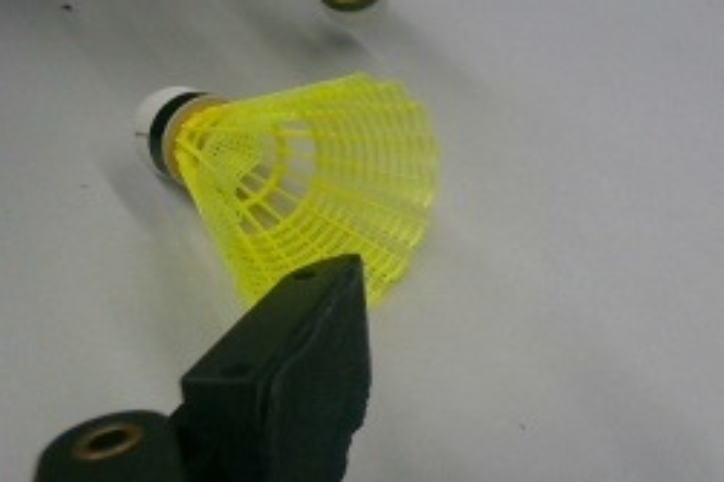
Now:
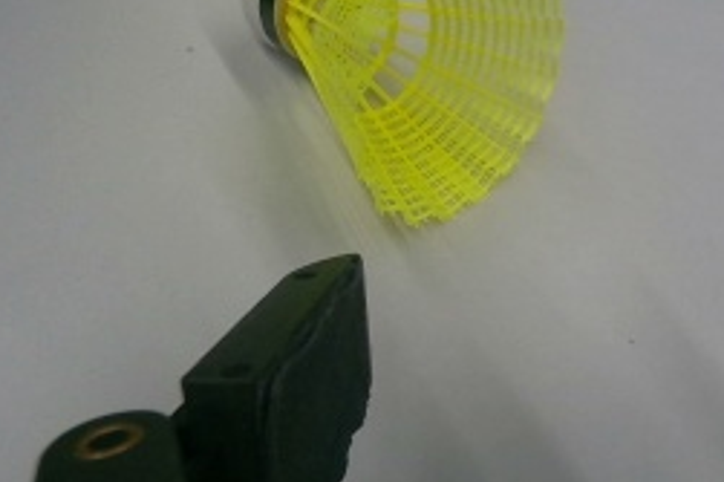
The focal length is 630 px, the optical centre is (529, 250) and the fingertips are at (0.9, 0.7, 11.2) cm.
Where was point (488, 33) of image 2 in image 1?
[369, 152]
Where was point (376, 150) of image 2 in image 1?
[268, 268]
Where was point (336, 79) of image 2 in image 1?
[229, 203]
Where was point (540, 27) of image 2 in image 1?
[414, 144]
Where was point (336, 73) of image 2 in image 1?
[228, 198]
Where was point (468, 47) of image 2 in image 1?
[352, 165]
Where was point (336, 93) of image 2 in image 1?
[227, 217]
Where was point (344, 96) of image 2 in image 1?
[237, 219]
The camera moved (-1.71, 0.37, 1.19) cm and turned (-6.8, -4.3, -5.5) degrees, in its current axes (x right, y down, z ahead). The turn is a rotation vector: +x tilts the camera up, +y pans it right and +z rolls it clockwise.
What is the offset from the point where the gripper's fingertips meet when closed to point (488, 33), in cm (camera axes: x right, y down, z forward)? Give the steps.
Same point in image 1: (369, 152)
Lens distortion: small
Without the rotation = (369, 152) rotated by (6.8, 4.3, 5.5) degrees = (429, 63)
Shift in x = 429 − 488 = -59 px
Pixels from centre = 429 − 529 = -100 px
Depth = (focal length × move right − pixels from centre × move ahead) ÷ shift = (630 × (-1.71) − (-100) × 1.19) ÷ (-59) = (-1077.3 − (-119)) ÷ (-59) = -958.3 ÷ (-59) = 16.2 cm
Right of the camera = (x − centre x) × depth ÷ focal length = (488 − 529) × 16.2 ÷ 630 = -1.1 cm
Down from the camera = (y − centre y) × depth ÷ focal length = (33 − 250) × 16.2 ÷ 630 = -5.6 cm
Offset = (right, down, depth) − fingertips = (-1.1, -5.6, 16.2) − (0.9, 0.7, 11.2) = (-2.0, -6.3, 5.0) cm
Would closing now pinch that exact spot? no
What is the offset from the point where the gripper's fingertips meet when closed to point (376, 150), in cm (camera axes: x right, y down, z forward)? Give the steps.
Same point in image 1: (268, 268)
Lens distortion: small
Without the rotation = (268, 268) rotated by (6.8, 4.3, 5.5) degrees = (323, 171)
Shift in x = 323 − 376 = -53 px
Pixels from centre = 323 − 529 = -206 px
Depth = (focal length × move right − pixels from centre × move ahead) ÷ shift = (630 × (-1.71) − (-206) × 1.19) ÷ (-53) = (-1077.3 − (-245.14)) ÷ (-53) = -832.16 ÷ (-53) = 15.7 cm
Right of the camera = (x − centre x) × depth ÷ focal length = (376 − 529) × 15.7 ÷ 630 = -3.8 cm
Down from the camera = (y − centre y) × depth ÷ focal length = (150 − 250) × 15.7 ÷ 630 = -2.5 cm
Offset = (right, down, depth) − fingertips = (-3.8, -2.5, 15.7) − (0.9, 0.7, 11.2) = (-4.7, -3.2, 4.5) cm
Would closing now pinch that exact spot? no
